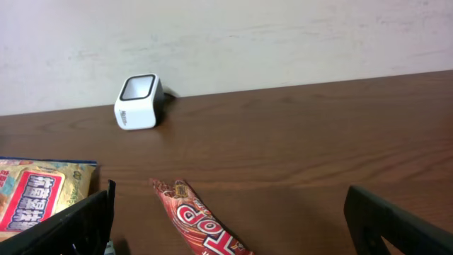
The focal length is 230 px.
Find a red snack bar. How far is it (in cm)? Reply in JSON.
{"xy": [202, 219], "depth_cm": 25.9}
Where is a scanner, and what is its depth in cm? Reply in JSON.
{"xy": [138, 101], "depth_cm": 47.1}
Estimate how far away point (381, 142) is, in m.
0.35
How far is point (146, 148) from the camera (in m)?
0.43
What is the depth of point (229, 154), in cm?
38.1
